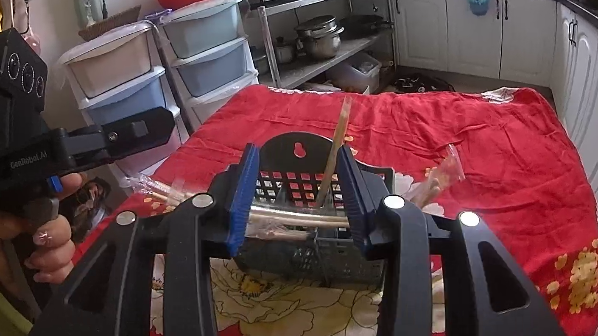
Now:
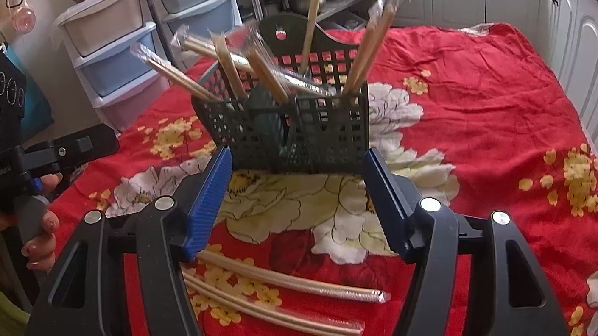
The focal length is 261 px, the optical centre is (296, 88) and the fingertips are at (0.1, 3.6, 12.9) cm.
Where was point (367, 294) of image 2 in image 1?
out of view
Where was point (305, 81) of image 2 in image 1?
[326, 208]
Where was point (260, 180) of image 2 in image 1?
[273, 288]
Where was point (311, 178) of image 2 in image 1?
[325, 291]
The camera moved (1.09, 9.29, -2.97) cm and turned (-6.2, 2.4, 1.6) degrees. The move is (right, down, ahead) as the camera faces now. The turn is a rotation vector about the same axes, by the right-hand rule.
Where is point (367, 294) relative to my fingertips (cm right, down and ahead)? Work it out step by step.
In image 1: out of view, so can't triangulate
Estimated depth ≈ 14.8 cm
Right of the camera ≈ 5.4 cm
Down from the camera ≈ 15.9 cm
Offset = (right, down, depth) - fingertips = (5.4, 15.9, 14.8) - (0.1, 3.6, 12.9) = (5.3, 12.3, 1.9) cm
Between the fingers? no
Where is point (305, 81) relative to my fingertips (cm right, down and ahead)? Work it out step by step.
In image 1: (326, 208)
Lens distortion: too large to triangulate
Estimated depth ≈ 24.0 cm
Right of the camera = (x - centre x) × depth / focal length = (305 - 296) × 24.0 / 261 = 0.8 cm
Down from the camera = (y - centre y) × depth / focal length = (81 - 88) × 24.0 / 261 = -0.6 cm
Offset = (right, down, depth) - fingertips = (0.8, -0.6, 24.0) - (0.1, 3.6, 12.9) = (0.7, -4.2, 11.1) cm
Between the fingers? no
